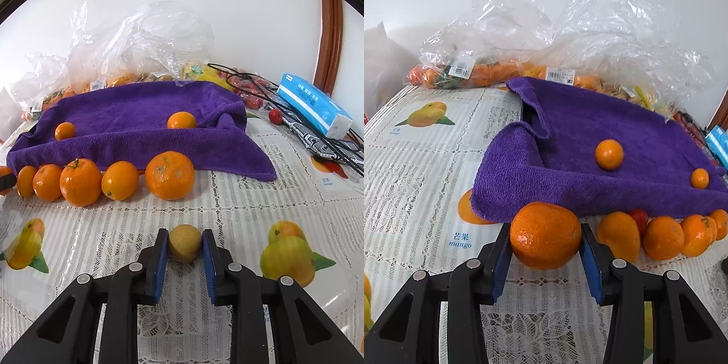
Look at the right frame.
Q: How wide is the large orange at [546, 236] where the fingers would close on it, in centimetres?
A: 4.0 cm
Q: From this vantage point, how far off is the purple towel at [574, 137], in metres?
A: 0.227 m
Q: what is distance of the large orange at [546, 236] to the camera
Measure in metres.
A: 0.091 m
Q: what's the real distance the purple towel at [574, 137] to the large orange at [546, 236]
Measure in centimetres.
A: 16.2 cm
